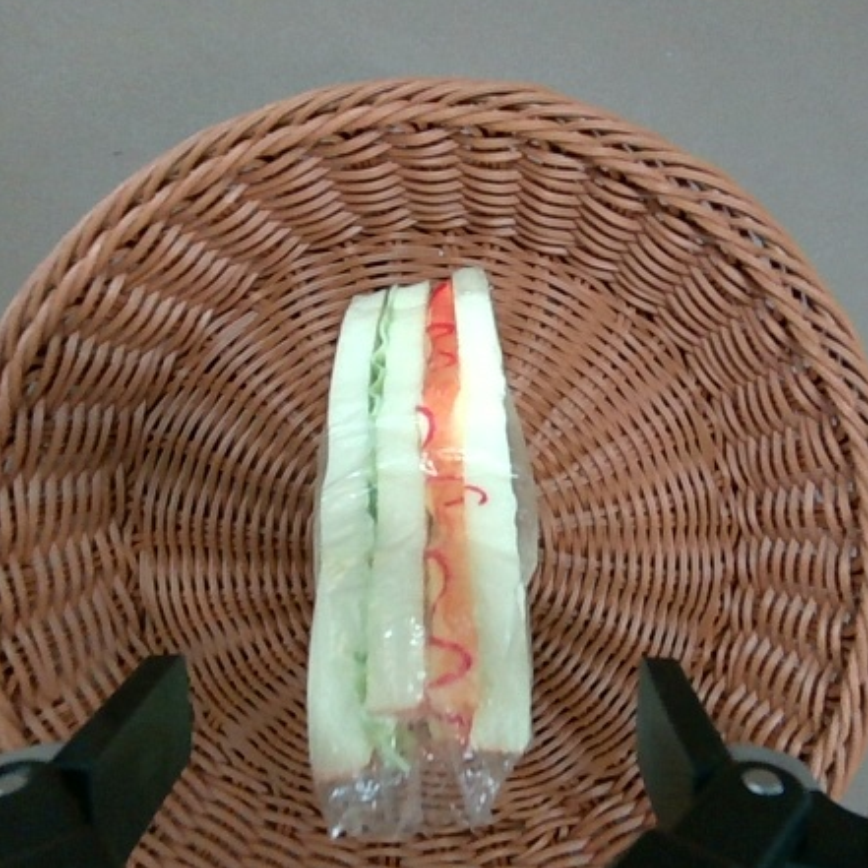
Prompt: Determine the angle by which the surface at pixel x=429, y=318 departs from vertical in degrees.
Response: 46 deg

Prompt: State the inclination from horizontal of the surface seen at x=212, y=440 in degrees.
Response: 1 deg

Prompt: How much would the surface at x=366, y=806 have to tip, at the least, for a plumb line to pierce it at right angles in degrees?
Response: 32 deg

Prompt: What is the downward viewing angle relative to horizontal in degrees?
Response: 85 deg

